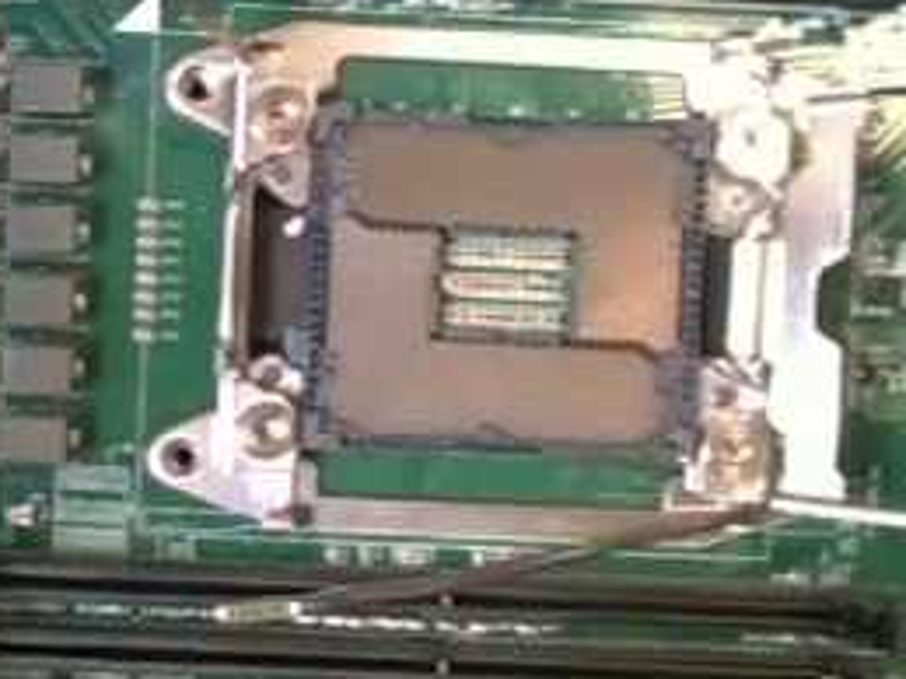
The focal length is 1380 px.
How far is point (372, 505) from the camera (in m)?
0.210
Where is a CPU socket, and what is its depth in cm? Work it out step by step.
Pixel: (512, 288)
Edge pixels: (224, 271), (814, 300)
Span in the image = √((814 - 224)² + (300 - 271)²) = 591 px
Actual span ≈ 8.6 cm
Distance from the camera = focal length × actual span / span in the image = 1380 × 8.6 / 591 = 20.1 cm
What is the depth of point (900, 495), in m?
0.211
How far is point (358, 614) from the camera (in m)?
0.210
